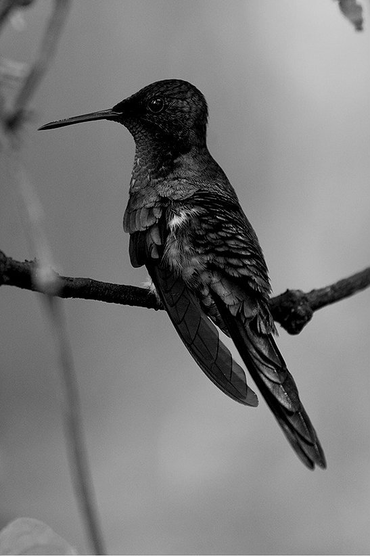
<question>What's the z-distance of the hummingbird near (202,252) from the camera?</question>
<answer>21.8 cm from the camera.</answer>
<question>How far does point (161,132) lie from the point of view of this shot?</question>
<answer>It's 22.7 cm away.</answer>
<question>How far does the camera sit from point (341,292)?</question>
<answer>That's 21.9 cm.</answer>
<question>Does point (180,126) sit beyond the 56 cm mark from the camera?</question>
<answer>no</answer>
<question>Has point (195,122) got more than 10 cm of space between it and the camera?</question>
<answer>yes</answer>
